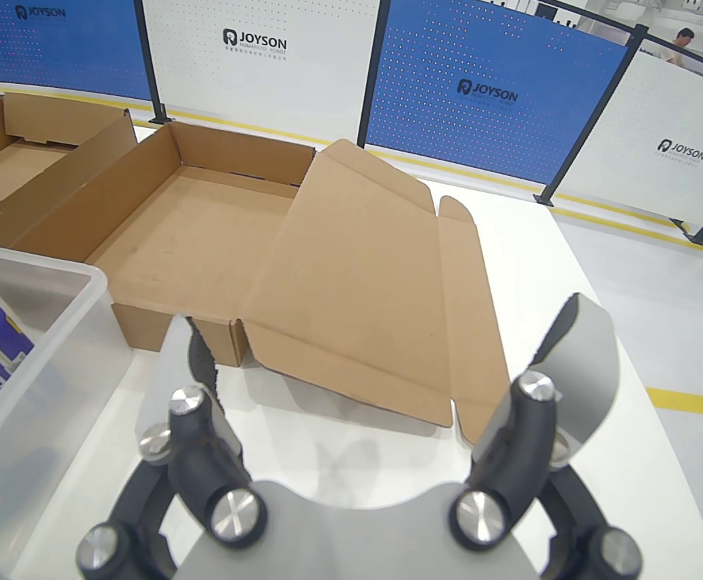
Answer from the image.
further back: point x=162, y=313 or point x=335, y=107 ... Point x=335, y=107.
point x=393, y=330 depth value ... 0.32 metres.
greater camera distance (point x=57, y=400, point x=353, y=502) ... Point x=353, y=502.
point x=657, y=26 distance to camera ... 2.41 metres.
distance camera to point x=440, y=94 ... 2.09 metres.
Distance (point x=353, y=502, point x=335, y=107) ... 2.46 metres.
